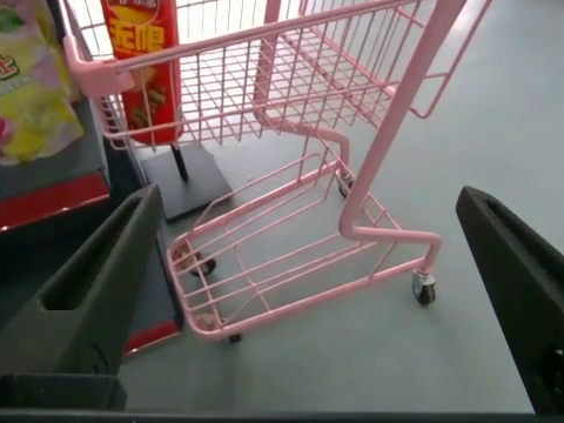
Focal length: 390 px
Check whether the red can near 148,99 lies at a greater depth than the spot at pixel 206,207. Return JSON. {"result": false}
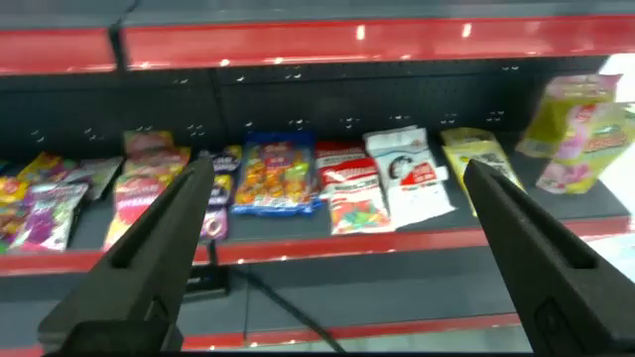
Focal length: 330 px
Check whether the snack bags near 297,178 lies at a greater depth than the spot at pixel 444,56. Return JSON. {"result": true}
